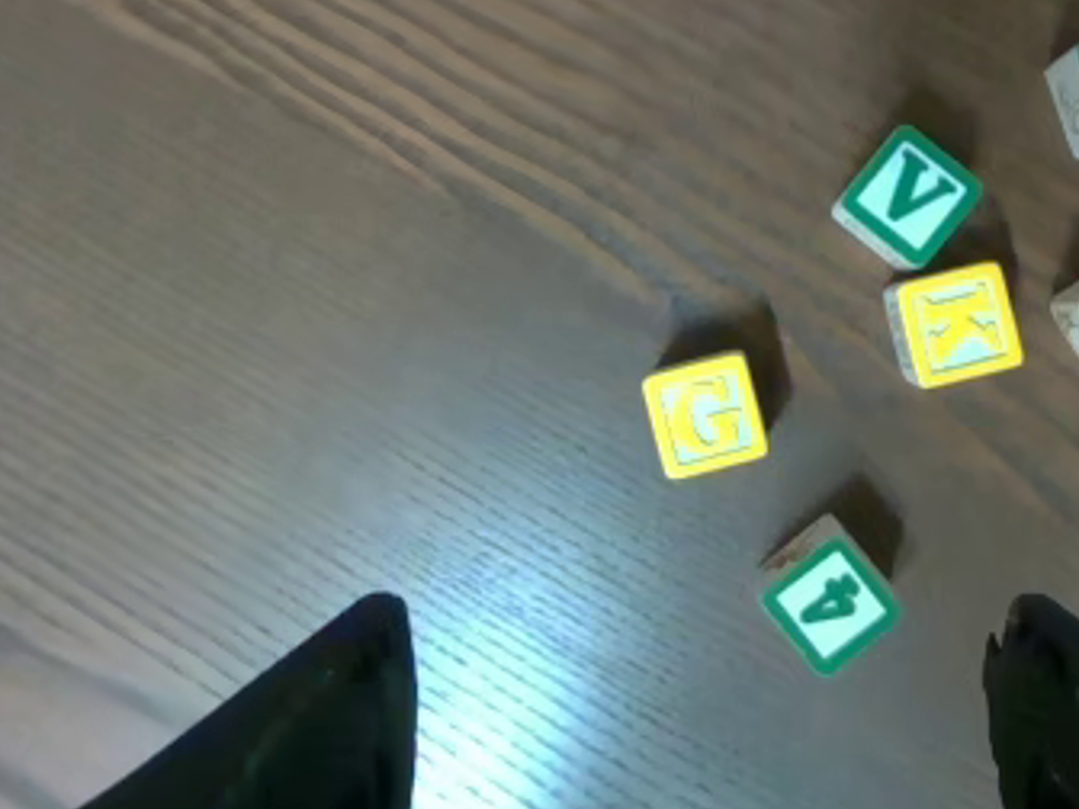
If I add a logo on one half, which half keeps it off the green block seen at (x=913, y=194), right or left?
Left
If the green block seen at (x=913, y=194) slides left in the image, does the sideways gap between it and the yellow cube seen at (x=698, y=393) get smaller?
Yes
Zoomed in at the bottom of this image and scrolling up, which of the yellow cube seen at (x=698, y=393) or the green block seen at (x=913, y=194) comes into view first?
The yellow cube
